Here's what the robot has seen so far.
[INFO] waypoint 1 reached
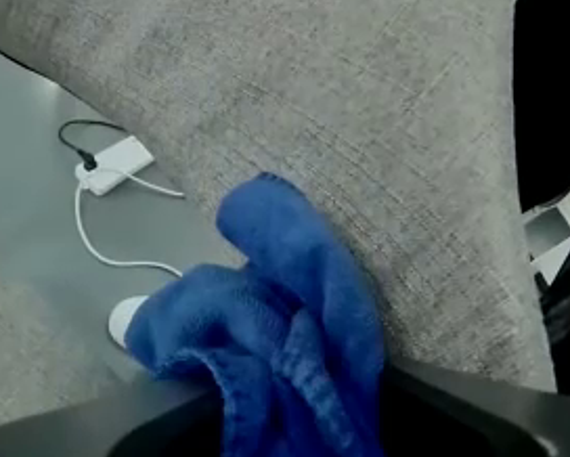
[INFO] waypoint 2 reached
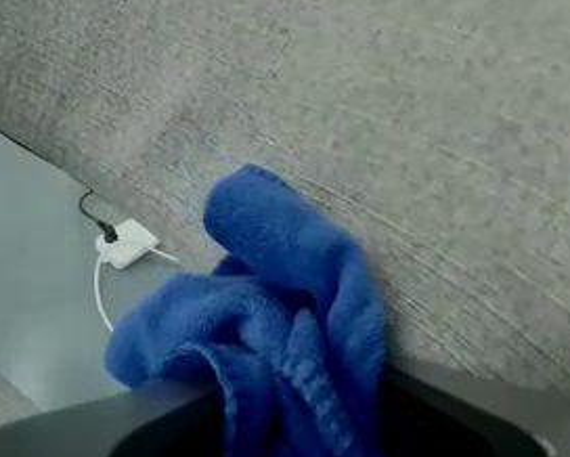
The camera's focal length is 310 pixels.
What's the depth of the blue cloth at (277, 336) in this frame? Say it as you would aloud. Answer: Ninety-three millimetres
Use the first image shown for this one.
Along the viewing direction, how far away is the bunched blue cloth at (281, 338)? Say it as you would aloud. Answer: Ninety-seven millimetres
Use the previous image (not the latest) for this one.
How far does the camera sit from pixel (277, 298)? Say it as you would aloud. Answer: One hundred five millimetres
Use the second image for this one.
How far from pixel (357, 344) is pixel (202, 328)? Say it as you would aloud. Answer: Forty-seven millimetres
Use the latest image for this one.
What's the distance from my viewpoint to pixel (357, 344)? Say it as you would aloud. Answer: Eighty-seven millimetres
